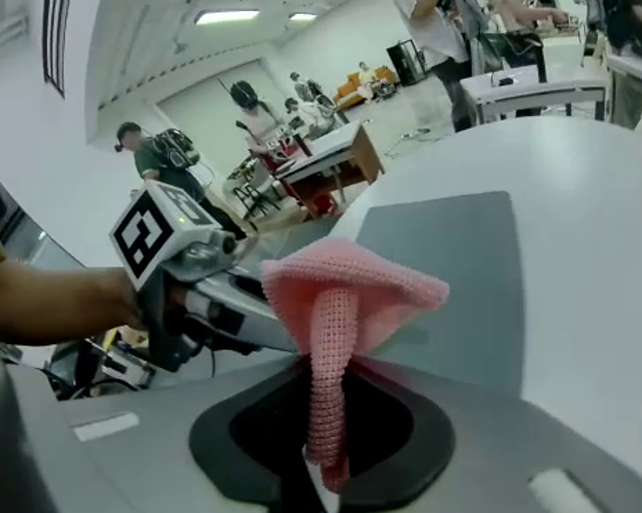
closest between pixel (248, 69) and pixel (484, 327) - pixel (484, 327)
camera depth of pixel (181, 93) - 278.1 cm
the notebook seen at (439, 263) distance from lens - 15.4 cm
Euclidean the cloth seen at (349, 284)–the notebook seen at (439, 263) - 10.5 cm
